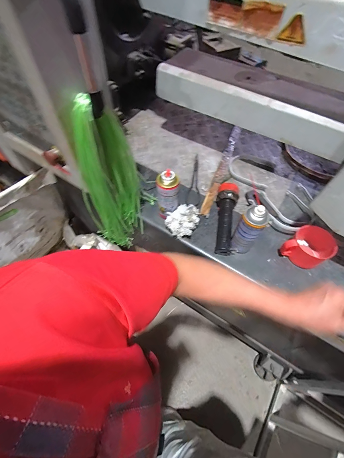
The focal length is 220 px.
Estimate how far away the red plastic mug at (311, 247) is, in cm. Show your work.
Endpoints: (293, 264), (328, 231)
Real size ≈ 13.7 cm
Apparent size = √((328 - 293)² + (264 - 231)²) = 48 px
Depth = focal length · real size / apparent size = 220 · 13.7 / 48 = 62.8 cm
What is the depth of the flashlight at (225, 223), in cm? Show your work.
Endpoints: (230, 182), (219, 254)
Real size ≈ 22.9 cm
Apparent size = √((230 - 219)² + (254 - 182)²) = 73 px
Depth = focal length · real size / apparent size = 220 · 22.9 / 73 = 69.0 cm
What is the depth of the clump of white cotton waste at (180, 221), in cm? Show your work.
Endpoints: (164, 221), (199, 221)
Real size ≈ 11.2 cm
Apparent size = 199 - 164 = 35 px
Depth = focal length · real size / apparent size = 220 · 11.2 / 35 = 70.4 cm
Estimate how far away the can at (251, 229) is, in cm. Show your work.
Endpoints: (264, 206), (232, 252)
Real size ≈ 15.1 cm
Apparent size = √((264 - 232)² + (252 - 206)²) = 56 px
Depth = focal length · real size / apparent size = 220 · 15.1 / 56 = 59.3 cm
